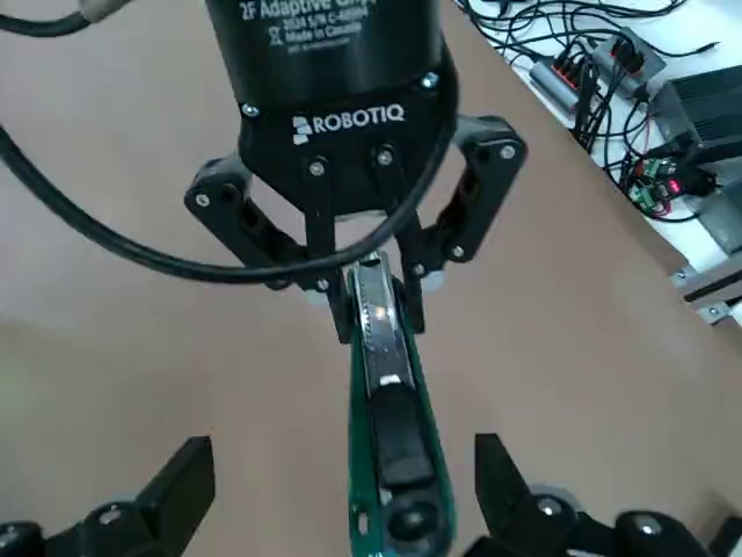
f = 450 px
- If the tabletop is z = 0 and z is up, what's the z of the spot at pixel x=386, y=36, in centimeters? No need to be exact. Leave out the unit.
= 48
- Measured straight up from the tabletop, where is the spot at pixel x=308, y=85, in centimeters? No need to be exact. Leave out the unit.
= 47
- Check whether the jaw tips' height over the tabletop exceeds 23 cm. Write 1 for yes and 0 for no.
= 1
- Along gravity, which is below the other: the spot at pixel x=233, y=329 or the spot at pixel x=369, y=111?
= spot at pixel x=233, y=329
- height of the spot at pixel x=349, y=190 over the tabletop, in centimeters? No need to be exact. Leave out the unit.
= 43
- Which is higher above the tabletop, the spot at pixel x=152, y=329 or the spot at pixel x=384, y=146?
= spot at pixel x=384, y=146
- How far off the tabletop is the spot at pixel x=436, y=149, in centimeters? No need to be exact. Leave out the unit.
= 44
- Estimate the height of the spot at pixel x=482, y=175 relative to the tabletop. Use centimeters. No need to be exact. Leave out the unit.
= 43
